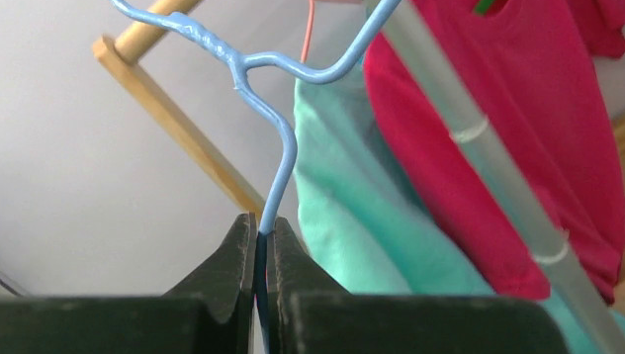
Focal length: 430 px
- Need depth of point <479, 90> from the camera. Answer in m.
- 0.405 m.
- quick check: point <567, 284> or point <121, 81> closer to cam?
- Point <567, 284>.
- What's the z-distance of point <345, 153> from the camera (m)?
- 0.314 m.
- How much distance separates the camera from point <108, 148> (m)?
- 0.599 m.
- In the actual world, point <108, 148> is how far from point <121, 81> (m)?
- 0.229 m.
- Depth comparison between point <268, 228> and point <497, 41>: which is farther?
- Point <497, 41>.
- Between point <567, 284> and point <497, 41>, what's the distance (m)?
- 0.235 m.
